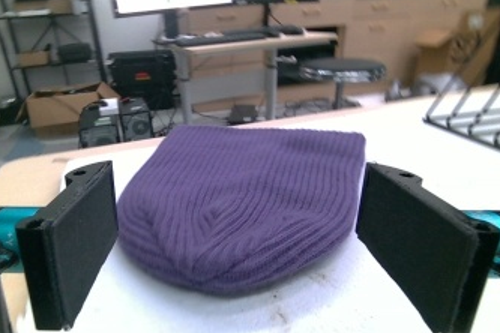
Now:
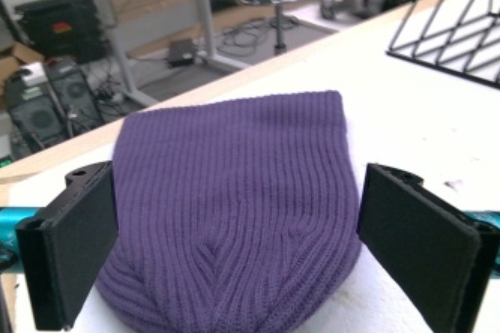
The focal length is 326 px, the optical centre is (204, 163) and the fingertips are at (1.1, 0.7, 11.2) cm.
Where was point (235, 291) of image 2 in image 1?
[224, 240]
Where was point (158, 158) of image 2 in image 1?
[191, 156]
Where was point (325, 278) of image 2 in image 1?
[301, 244]
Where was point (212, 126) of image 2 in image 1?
[244, 143]
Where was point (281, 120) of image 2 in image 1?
[305, 147]
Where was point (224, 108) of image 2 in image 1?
[258, 133]
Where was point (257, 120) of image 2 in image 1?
[284, 144]
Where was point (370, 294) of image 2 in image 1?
[345, 280]
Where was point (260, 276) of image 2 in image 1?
[247, 234]
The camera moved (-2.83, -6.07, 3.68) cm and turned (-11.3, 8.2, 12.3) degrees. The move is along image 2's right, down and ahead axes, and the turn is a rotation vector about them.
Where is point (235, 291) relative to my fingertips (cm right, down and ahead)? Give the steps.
Match in image 1: (224, 240)
Lens distortion: small
Without the rotation = (224, 240) rotated by (11.3, -8.2, -12.3) degrees = (186, 174)
Disparity in y = 174 - 291 = -117 px
Pixels from centre = 174 - 163 = 11 px
Depth = (focal length × move down - pixels from centre × move ahead) / disparity = (326 × (-6.07) - 11 × 3.68) / (-117) = (-1978.82 - 40.48) / (-117) = -2019.3 / (-117) = 17.3 cm
Right of the camera = (x - centre x) × depth / focal length = (235 - 204) × 17.3 / 326 = 1.6 cm
Down from the camera = (y - centre y) × depth / focal length = (291 - 163) × 17.3 / 326 = 6.8 cm
Offset = (right, down, depth) - fingertips = (1.6, 6.8, 17.3) - (1.1, 0.7, 11.2) = (0.5, 6.1, 6.1) cm
Between the fingers? no
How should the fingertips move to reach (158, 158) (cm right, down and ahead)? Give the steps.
Match in image 1: (191, 156)
Lens distortion: small
Without the rotation = (191, 156) rotated by (11.3, -8.2, -12.3) degrees = (135, 99)
Disparity in y = 99 - 158 = -59 px
Pixels from centre = 99 - 163 = -64 px
Depth = (focal length × move down - pixels from centre × move ahead) / disparity = (326 × (-6.07) - (-64) × 3.68) / (-59) = (-1978.82 - (-235.52)) / (-59) = -1743.3 / (-59) = 29.5 cm
Right of the camera = (x - centre x) × depth / focal length = (158 - 204) × 29.5 / 326 = -4.2 cm
Down from the camera = (y - centre y) × depth / focal length = (158 - 163) × 29.5 / 326 = -0.5 cm
Offset = (right, down, depth) - fingertips = (-4.2, -0.5, 29.5) - (1.1, 0.7, 11.2) = (-5.3, -1.2, 18.3) cm
Between the fingers? no
